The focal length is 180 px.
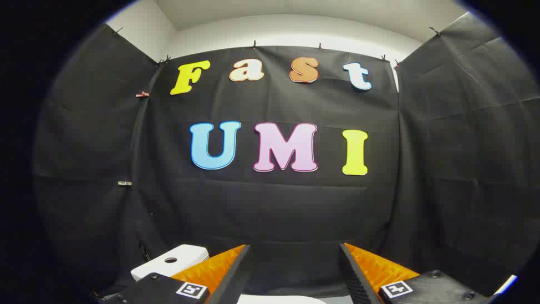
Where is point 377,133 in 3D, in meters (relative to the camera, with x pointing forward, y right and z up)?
(1.004, 0.669, 0.154)

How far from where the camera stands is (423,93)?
794 millimetres

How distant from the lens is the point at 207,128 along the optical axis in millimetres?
1075

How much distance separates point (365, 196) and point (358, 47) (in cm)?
140.4

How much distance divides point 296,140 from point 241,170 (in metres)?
0.364

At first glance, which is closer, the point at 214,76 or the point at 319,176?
the point at 319,176

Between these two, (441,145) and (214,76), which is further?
(214,76)

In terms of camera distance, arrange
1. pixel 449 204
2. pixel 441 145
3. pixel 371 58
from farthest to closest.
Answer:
1. pixel 371 58
2. pixel 441 145
3. pixel 449 204

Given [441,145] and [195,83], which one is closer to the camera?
[441,145]

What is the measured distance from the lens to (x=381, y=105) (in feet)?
3.456

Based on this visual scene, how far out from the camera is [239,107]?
3.593ft

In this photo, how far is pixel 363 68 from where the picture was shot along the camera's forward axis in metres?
1.131

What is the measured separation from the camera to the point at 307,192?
947 millimetres

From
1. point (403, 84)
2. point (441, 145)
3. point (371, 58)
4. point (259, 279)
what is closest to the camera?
point (441, 145)

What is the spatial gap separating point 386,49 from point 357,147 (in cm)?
125.7

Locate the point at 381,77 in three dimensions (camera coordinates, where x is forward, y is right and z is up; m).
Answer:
(1.106, 0.816, 0.695)

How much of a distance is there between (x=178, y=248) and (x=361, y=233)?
3.247 feet

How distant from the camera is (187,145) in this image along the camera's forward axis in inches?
41.78

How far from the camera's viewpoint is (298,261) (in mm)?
872

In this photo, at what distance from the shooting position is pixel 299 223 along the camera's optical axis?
3.006 ft

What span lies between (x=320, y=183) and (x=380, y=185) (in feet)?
1.279

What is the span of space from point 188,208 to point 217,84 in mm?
946

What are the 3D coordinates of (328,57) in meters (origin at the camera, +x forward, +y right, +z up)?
(1.171, 0.406, 0.853)
